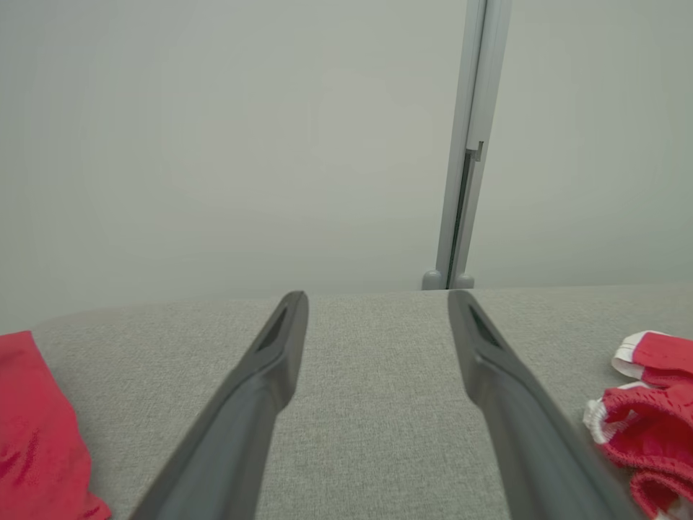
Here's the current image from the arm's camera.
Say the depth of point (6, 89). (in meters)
Approx. 0.592 meters

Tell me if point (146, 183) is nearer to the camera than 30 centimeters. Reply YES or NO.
NO

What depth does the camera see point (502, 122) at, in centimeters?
Approx. 60.5 centimeters

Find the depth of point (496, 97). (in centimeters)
Approx. 58.8 centimeters

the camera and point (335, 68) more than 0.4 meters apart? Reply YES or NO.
YES

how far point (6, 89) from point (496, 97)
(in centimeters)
Approx. 78.7 centimeters

